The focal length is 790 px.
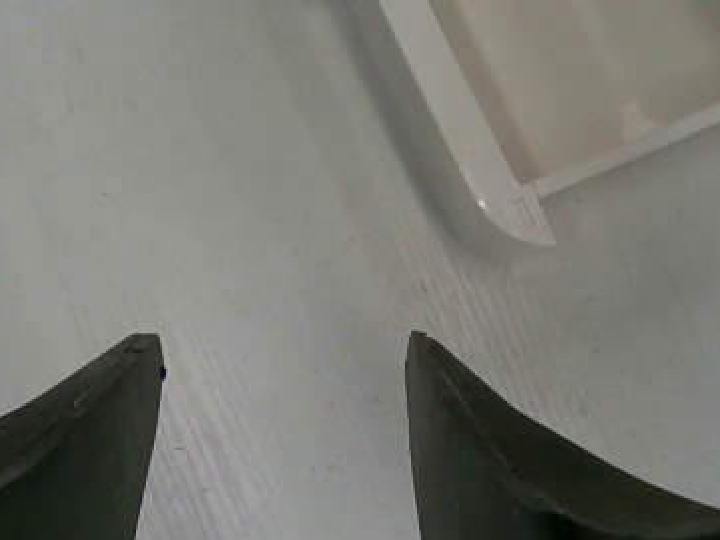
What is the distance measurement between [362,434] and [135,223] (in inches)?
4.80

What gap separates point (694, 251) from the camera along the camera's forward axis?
0.303 meters

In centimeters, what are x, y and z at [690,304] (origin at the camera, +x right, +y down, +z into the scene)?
(12.4, 1.3, 30.2)

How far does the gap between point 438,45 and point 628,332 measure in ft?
0.446

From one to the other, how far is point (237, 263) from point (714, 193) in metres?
0.185

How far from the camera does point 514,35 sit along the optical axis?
30.9 cm

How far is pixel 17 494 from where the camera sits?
0.079m

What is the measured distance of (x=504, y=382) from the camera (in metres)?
0.301

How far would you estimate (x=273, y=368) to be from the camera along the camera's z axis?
0.304 metres

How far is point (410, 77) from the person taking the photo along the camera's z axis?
0.241 metres

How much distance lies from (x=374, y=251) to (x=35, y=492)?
0.751ft

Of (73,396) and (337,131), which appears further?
(337,131)

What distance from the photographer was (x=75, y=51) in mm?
317

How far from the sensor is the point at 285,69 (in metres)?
0.313

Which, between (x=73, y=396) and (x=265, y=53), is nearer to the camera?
(x=73, y=396)

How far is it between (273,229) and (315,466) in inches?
3.66

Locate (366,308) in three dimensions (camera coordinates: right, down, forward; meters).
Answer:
(0.002, 0.015, 0.305)

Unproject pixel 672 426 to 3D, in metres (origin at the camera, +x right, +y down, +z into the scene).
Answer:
(0.116, 0.058, 0.299)

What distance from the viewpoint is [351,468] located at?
30.0cm

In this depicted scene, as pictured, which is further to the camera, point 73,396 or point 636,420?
point 636,420

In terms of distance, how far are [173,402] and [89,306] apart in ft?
0.169
